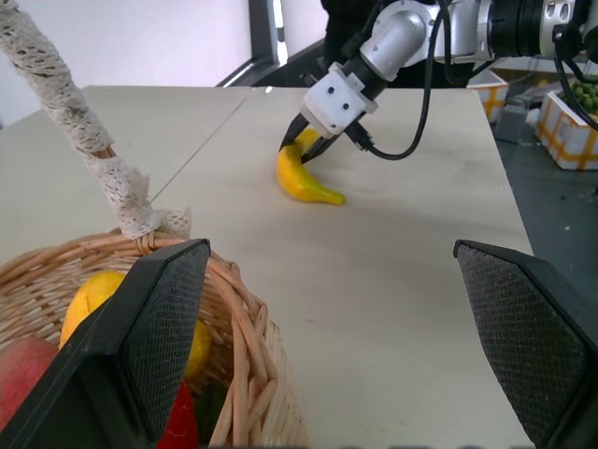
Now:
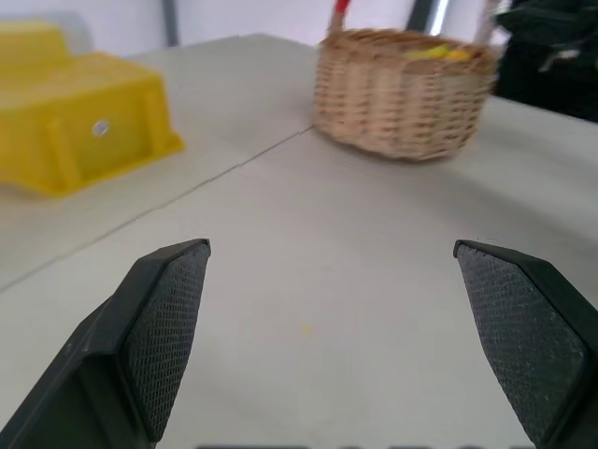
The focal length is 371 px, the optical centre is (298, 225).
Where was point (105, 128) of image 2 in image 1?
out of view
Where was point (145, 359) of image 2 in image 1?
on the gripper
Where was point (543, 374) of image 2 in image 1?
on the gripper
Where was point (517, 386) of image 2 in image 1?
on the gripper
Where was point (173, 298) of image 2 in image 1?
on the gripper
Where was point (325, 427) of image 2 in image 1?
out of view
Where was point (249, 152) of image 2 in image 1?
hidden
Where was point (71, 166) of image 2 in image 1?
out of view
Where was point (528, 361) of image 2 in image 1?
on the gripper
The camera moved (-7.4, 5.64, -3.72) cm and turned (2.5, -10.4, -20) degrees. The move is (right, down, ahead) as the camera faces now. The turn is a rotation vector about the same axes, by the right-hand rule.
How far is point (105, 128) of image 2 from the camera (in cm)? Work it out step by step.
Same point in image 1: out of view, so can't triangulate
Depth by eye ≈ 33.4 cm
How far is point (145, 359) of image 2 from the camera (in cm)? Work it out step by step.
Same point in image 1: it moves with the camera, so can't triangulate
Depth by eye ≈ 6.5 cm
